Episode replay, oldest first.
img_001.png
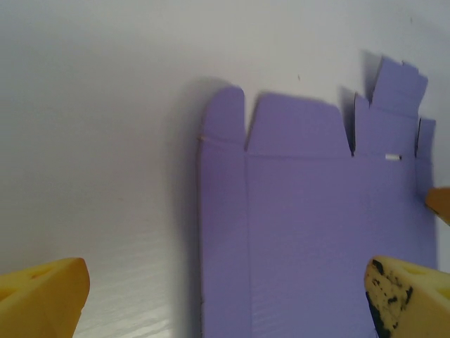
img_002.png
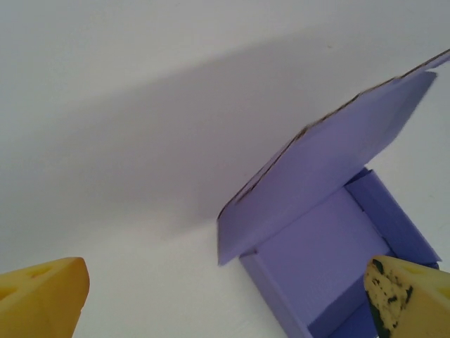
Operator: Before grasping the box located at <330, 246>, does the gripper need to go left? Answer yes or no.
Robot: no
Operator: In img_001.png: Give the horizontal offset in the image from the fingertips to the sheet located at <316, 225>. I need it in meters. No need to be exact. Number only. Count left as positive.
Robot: -0.06
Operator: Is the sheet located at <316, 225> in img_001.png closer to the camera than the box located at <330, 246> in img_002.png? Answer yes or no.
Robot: yes
